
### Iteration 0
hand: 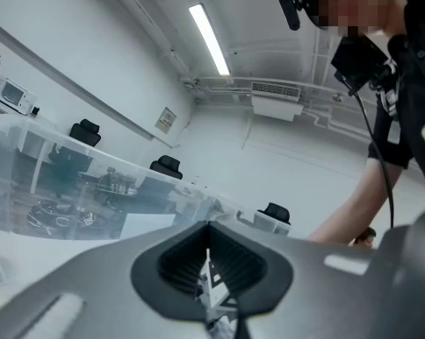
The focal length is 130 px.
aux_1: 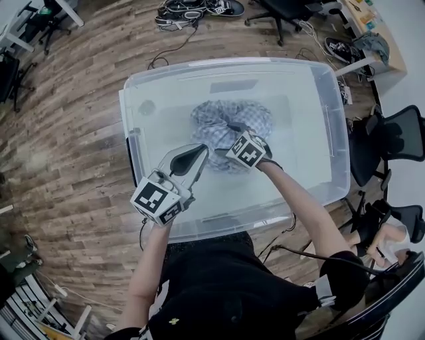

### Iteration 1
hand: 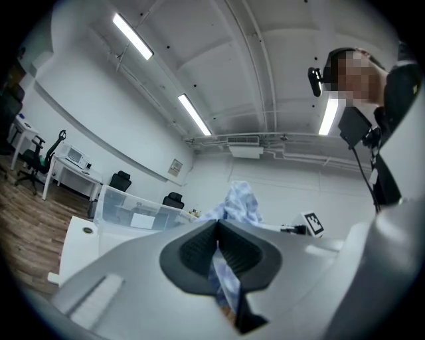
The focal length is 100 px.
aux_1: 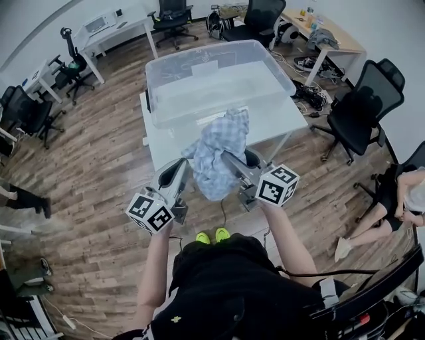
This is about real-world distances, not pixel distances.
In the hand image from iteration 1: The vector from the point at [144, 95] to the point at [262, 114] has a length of 3.21 metres.
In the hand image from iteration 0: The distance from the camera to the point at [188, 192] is 0.42 metres.
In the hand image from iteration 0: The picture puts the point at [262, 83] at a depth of 2.01 metres.
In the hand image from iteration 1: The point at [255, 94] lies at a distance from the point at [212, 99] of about 1.07 metres.
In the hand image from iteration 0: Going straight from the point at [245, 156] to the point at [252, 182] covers 0.58 metres.
